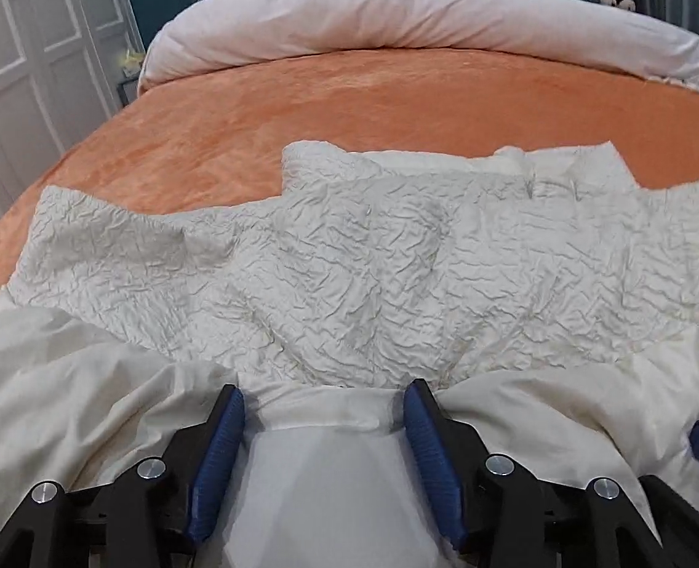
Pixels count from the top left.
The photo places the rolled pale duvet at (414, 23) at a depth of 692 mm.
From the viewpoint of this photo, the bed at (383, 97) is 459 mm away.
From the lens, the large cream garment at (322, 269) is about 133 mm away.
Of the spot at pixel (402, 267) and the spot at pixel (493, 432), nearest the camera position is the spot at pixel (493, 432).
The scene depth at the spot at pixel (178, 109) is 572 mm.
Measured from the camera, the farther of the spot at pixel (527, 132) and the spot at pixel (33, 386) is the spot at pixel (527, 132).
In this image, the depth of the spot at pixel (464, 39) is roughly 692 mm.
